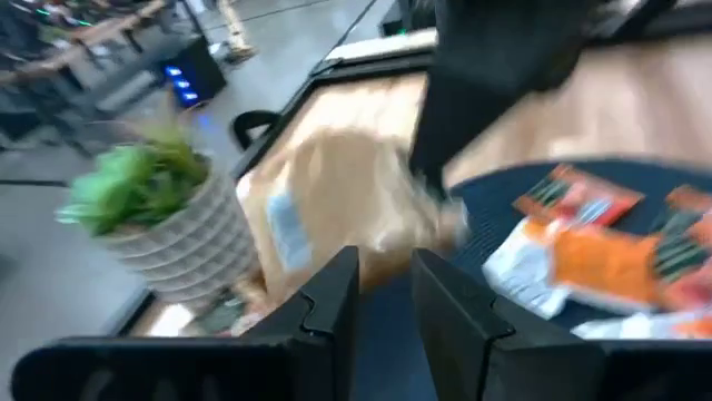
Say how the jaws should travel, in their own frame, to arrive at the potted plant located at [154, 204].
0.188 meters to the left, 0.051 meters down, 0.193 meters forward
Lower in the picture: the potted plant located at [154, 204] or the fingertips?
the fingertips
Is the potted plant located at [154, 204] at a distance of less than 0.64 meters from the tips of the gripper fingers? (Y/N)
Y
